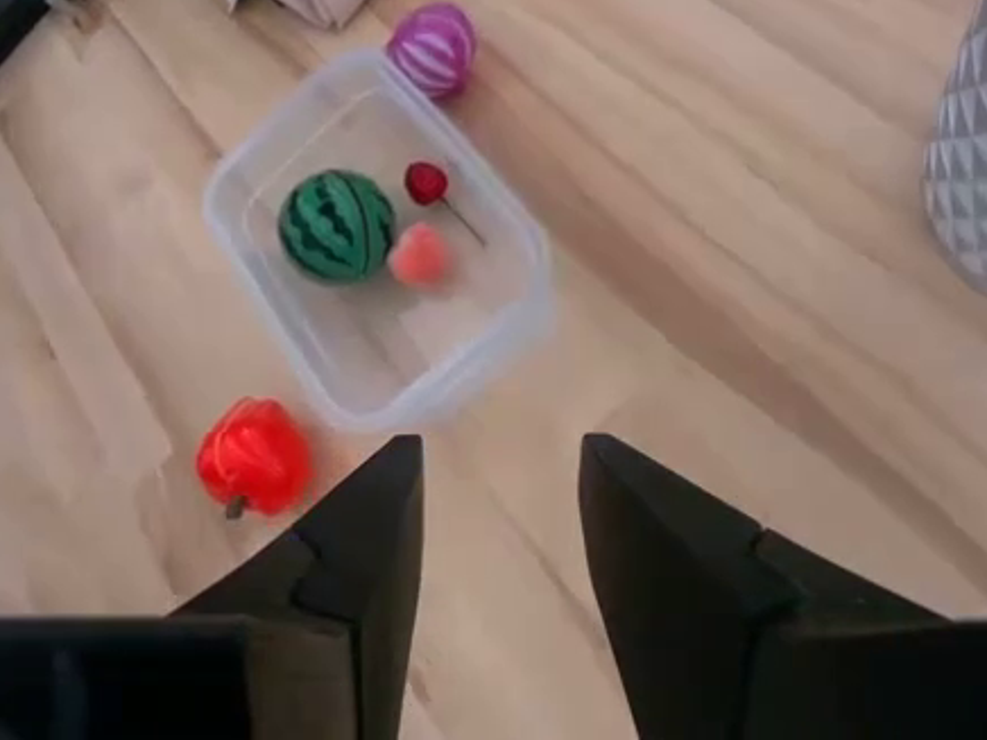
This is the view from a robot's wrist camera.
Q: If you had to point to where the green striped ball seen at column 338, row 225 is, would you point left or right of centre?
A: left
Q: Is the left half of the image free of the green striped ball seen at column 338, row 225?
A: no
